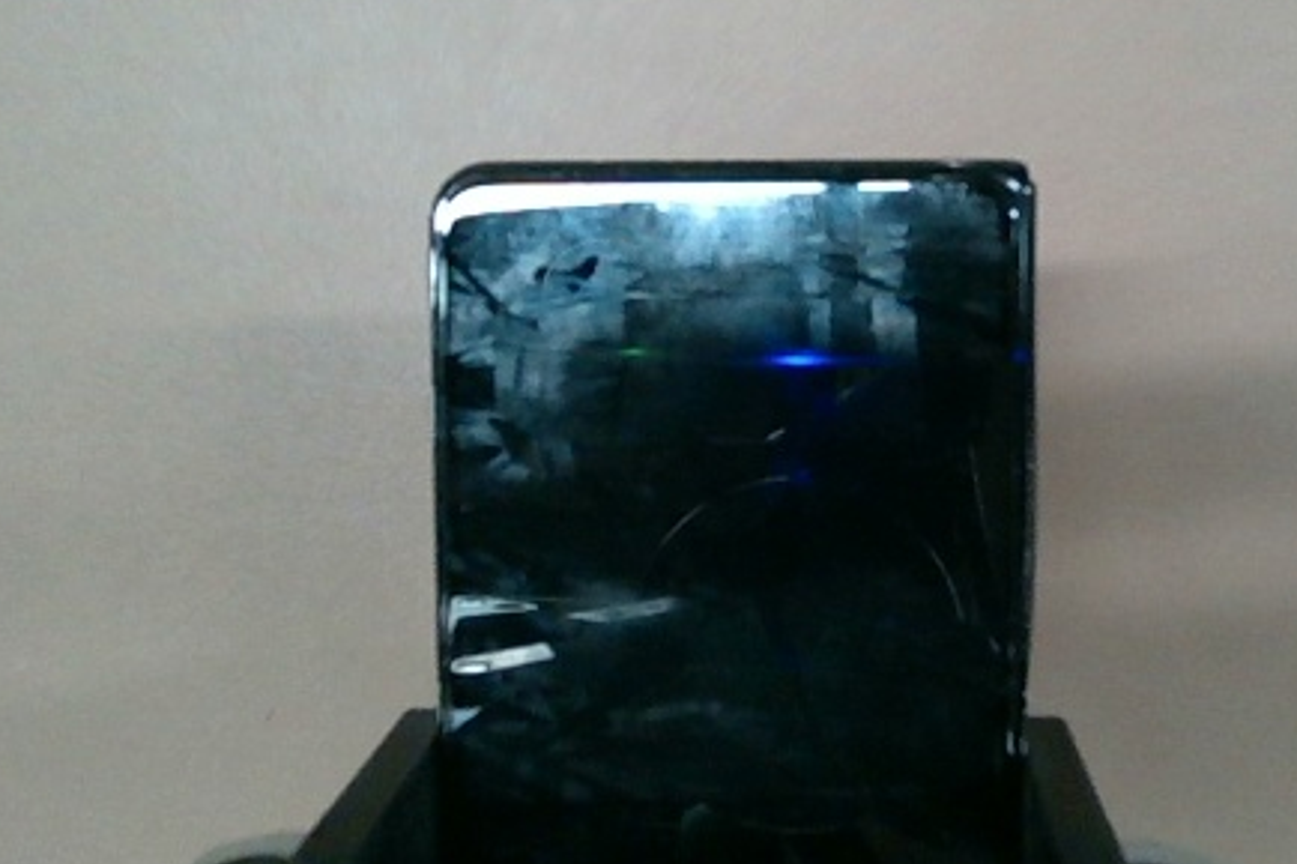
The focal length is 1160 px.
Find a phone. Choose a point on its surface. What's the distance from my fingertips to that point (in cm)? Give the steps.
Where the fingertips would meet: at (744, 763), depth ≈ 16.4 cm
Phone: at (736, 384), depth ≈ 14.1 cm
Forward = object depth − fingertip depth = 14.1 − 16.4 = -2.3 cm
Right of the fingertips ≈ 0.1 cm
Down from the fingertips ≈ -5.5 cm
Straight-line distance = √(forward² + right² + down²) = √((-2.3)² + 0.1² + (-5.5)²) = 6.0 cm
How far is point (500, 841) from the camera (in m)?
0.141
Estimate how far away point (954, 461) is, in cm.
14.2
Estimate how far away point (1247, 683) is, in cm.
23.8
